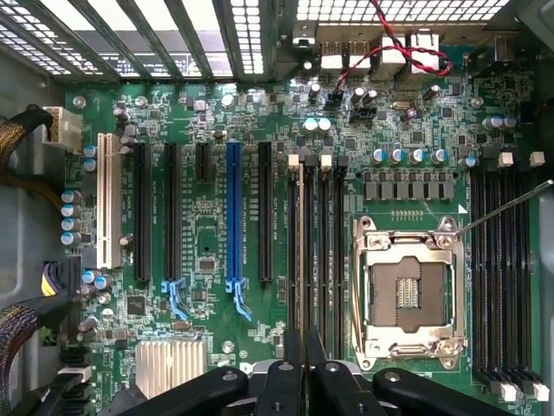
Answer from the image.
Q: Using depth, how far is point (287, 107) from point (111, 388)? (in cm) Use a full sentence.
A: Point (287, 107) and point (111, 388) are 22.4cm apart.
Q: How far is point (413, 308) located from point (267, 308)? (in cm) Use a full sentence.
A: The estimated distance from point (267, 308) to point (413, 308) is 9.8cm.
Q: How much distance lies between point (35, 73) and point (397, 253), point to point? (in cm) Use a full sentence.
A: Going straight from point (35, 73) to point (397, 253) covers 25.9cm.
